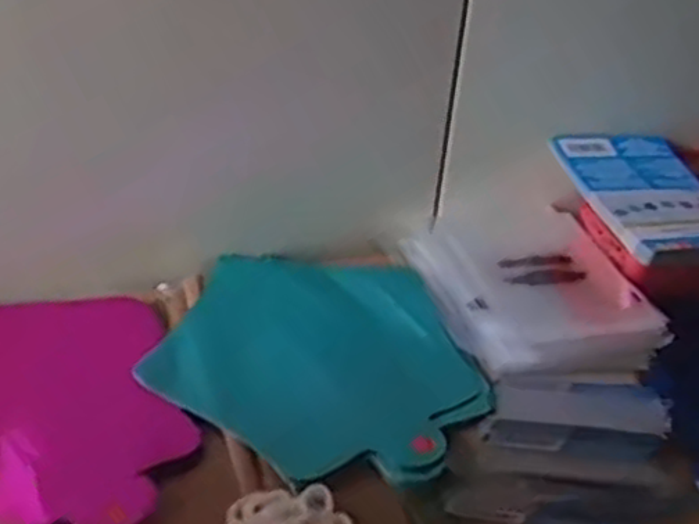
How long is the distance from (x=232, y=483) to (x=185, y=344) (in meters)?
0.138

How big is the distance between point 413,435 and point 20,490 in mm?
260

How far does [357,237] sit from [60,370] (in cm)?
30.0

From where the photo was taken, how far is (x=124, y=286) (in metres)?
0.777

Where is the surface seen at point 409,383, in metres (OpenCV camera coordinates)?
(0.046, 0.093, 0.704)

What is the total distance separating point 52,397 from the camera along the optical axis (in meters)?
0.659

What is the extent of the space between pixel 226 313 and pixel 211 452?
0.154 metres

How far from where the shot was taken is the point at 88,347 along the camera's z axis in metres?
0.700

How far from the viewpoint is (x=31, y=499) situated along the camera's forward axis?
1.907ft

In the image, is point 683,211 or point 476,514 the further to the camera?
point 683,211

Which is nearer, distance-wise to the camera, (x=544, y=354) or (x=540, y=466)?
(x=540, y=466)

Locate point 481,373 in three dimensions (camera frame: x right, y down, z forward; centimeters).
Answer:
(10.1, 8.5, 69.8)

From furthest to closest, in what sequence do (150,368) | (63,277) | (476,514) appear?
(63,277) > (150,368) > (476,514)

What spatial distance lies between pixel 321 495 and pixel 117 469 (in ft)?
0.437

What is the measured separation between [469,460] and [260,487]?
0.466 ft

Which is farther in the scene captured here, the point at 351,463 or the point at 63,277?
the point at 63,277

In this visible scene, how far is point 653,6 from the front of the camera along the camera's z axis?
3.111ft

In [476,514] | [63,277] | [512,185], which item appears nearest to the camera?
[476,514]

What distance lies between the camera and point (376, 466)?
627 mm

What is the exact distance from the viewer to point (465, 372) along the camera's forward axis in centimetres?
70.3

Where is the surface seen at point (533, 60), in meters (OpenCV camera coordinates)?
(0.223, -0.245, 1.120)

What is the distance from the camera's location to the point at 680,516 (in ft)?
2.040

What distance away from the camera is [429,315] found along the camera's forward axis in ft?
2.489
